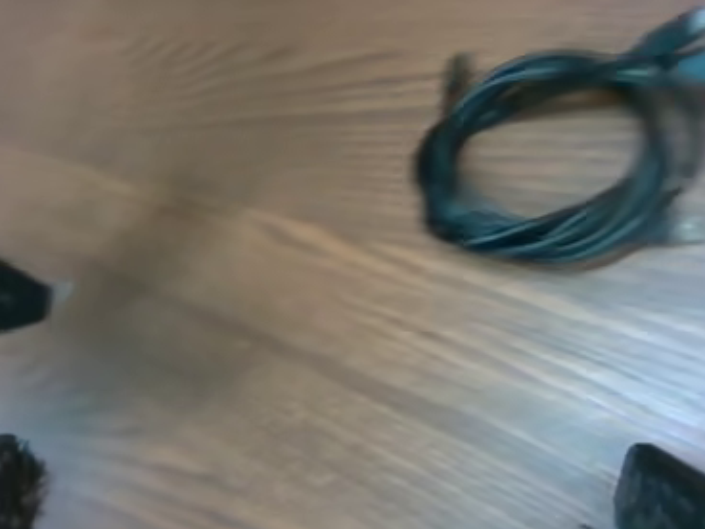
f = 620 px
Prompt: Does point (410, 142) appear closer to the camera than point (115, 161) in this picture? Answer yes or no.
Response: Yes.

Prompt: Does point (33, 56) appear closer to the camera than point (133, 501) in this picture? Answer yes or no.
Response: No.

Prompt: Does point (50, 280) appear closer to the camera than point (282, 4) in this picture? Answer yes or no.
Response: No.

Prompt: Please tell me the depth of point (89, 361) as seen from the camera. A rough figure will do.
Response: 467 millimetres.

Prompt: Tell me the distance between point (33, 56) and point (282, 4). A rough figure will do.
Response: 334 millimetres.

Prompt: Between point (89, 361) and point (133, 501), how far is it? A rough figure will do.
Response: 114 millimetres.

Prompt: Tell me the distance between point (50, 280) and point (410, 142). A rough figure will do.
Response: 339 millimetres.

